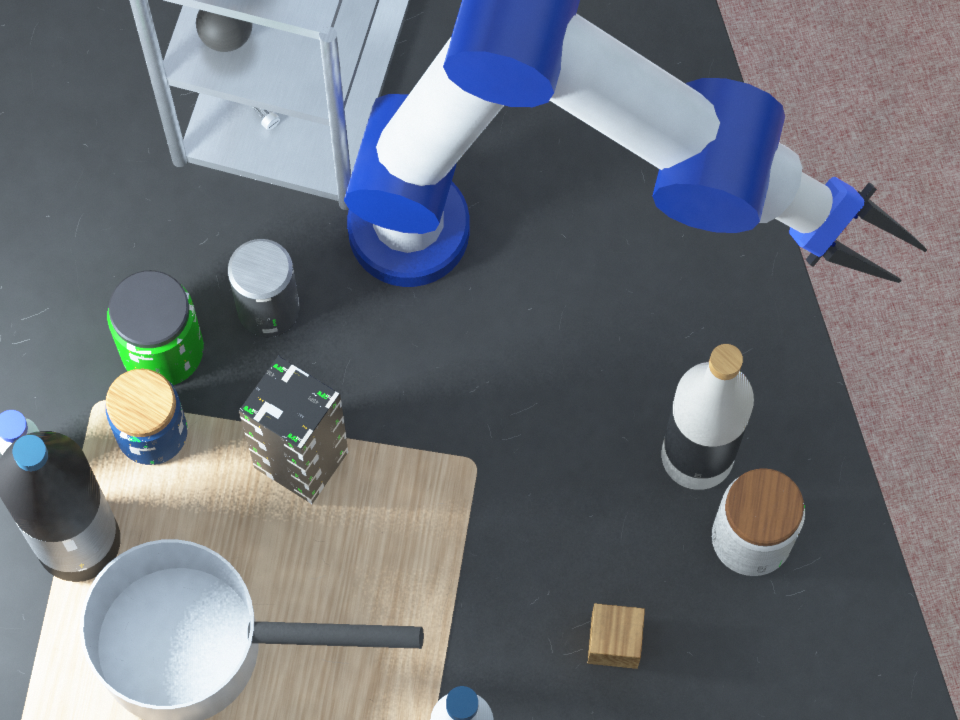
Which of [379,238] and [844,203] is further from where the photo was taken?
[379,238]

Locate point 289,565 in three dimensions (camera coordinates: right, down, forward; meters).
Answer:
(-0.195, 0.211, 2.584)

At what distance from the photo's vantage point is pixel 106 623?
8.393 ft

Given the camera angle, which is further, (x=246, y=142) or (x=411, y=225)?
(x=246, y=142)

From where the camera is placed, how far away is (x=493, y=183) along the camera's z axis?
8.951 feet

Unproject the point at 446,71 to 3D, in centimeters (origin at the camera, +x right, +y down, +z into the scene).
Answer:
(-2.9, -25.0, 218.6)

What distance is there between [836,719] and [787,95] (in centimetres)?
141.6

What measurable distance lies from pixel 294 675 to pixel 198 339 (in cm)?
36.2

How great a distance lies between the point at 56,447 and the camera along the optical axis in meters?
2.34

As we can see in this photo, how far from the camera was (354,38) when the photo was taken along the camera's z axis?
2553 millimetres

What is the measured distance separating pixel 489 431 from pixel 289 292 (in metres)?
0.26

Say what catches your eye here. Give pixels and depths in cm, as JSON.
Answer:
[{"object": "bolt", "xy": [267, 118], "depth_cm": 271.4}, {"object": "box", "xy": [295, 429], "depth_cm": 243.0}]

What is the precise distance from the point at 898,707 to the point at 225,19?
96.4cm

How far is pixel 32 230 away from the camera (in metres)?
2.71

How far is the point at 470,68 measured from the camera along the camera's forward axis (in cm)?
216.9

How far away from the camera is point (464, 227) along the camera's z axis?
267.3cm

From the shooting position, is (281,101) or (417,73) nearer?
(281,101)

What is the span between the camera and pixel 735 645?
256.1cm
